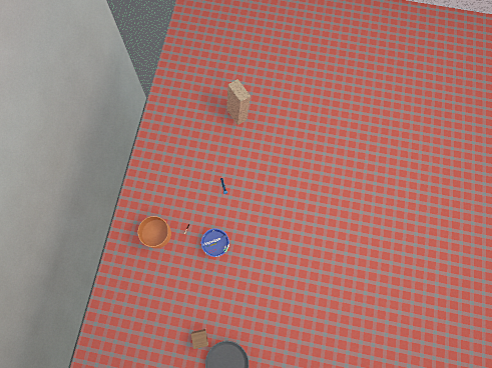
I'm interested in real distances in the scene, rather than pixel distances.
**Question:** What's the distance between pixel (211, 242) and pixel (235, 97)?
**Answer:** 12 inches

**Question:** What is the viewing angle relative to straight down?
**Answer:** 16°

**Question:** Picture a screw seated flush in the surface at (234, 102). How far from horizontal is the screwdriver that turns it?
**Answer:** 1°

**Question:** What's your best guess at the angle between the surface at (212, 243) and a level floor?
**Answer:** 0°

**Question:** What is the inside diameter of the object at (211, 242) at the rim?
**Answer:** 2 inches

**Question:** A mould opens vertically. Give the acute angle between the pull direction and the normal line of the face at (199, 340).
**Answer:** 0°

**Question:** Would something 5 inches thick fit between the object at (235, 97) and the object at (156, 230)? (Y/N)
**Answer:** Y

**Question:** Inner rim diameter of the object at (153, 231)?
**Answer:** 2 inches

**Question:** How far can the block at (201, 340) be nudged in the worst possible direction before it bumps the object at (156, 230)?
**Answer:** 7 inches

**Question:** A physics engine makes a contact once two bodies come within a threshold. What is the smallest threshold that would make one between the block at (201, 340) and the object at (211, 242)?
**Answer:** 5 inches

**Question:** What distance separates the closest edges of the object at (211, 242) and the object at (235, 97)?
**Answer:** 9 inches

